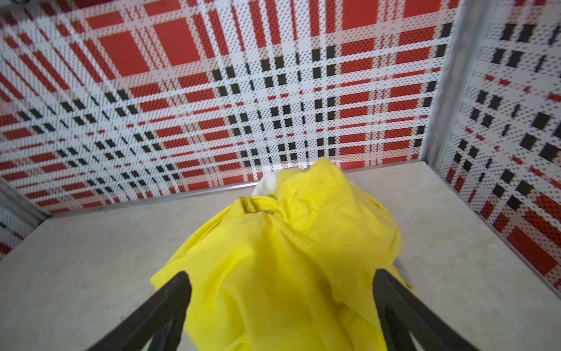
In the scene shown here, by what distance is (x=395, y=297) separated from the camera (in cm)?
7.5

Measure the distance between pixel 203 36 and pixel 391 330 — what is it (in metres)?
0.486

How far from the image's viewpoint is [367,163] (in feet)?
1.845

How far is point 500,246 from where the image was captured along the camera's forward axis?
32.3 centimetres

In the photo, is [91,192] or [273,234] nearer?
[273,234]

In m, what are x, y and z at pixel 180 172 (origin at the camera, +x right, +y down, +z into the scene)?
(-0.313, 0.003, 0.595)

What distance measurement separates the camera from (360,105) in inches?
18.92

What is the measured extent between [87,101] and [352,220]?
2.032 ft

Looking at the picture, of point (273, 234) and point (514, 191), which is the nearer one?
point (273, 234)

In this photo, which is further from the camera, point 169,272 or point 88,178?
point 88,178

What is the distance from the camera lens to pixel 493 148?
14.82 inches

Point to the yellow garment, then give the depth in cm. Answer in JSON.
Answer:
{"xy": [288, 239], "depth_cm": 21.6}

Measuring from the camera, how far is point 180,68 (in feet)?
1.394

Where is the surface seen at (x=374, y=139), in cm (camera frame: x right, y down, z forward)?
(24.2, -8.1, 52.6)

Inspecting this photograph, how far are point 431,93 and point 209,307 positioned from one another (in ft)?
1.877

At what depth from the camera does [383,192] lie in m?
0.455

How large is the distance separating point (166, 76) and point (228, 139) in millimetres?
188

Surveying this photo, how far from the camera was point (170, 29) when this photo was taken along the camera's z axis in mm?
382
